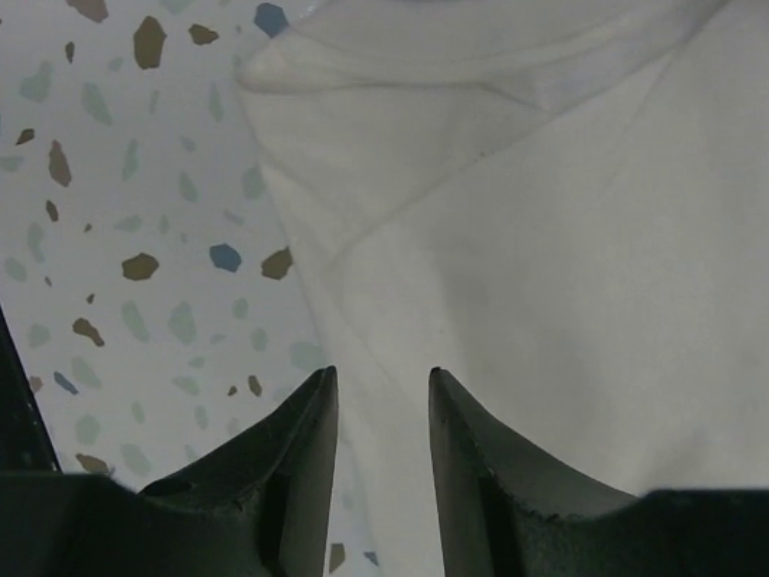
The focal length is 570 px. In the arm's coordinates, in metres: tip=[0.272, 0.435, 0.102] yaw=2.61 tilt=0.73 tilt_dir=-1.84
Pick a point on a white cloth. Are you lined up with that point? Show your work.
White cloth: pixel (553, 191)
Where the gripper would land, going straight down: (433, 320)
Offset right in the picture ≈ 0.046 m
Offset up in the picture ≈ 0.052 m
Picture right, in the arm's axes = (cos(yaw), sin(yaw)) = (cos(2.61), sin(2.61)) = (-0.862, 0.507)
Picture up, in the arm's axes = (-sin(yaw), cos(yaw)) = (-0.507, -0.862)
Move = offset right × picture right + offset up × picture up = 0.046 × (-0.862, 0.507) + 0.052 × (-0.507, -0.862) = (-0.066, -0.022) m
Target = tip + move = (0.272, 0.435) + (-0.066, -0.022) = (0.206, 0.413) m
Length of the move = √((-0.066)² + (-0.022)²) = 0.070 m
Lined up (within 0.02 m)? 0.070 ≥ 0.02, so no
